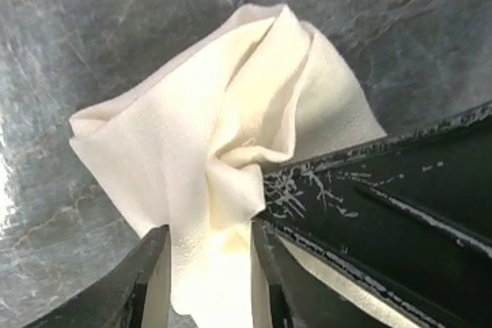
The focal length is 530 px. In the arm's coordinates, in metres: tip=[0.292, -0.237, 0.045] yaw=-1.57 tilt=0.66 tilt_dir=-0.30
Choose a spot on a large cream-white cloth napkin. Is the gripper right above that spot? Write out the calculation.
Large cream-white cloth napkin: pixel (222, 138)
Where the gripper would land: (196, 217)
Gap right in the picture: about 0.007 m
Gap up in the picture: about 0.025 m
Picture right, in the arm's axes = (cos(yaw), sin(yaw)) = (cos(-1.57), sin(-1.57)) = (0.001, -1.000)
Picture up, in the arm's axes = (-sin(yaw), cos(yaw)) = (1.000, 0.001)
Move = gap right * picture right + gap up * picture up = 0.007 * (0.001, -1.000) + 0.025 * (1.000, 0.001) = (0.025, -0.007) m
Goal = tip + move = (0.292, -0.237) + (0.025, -0.007) = (0.317, -0.244) m
Distance to move = sqrt(0.025^2 + (-0.007)^2) = 0.026 m
Lined up (within 0.02 m)? 0.026 >= 0.02, so no
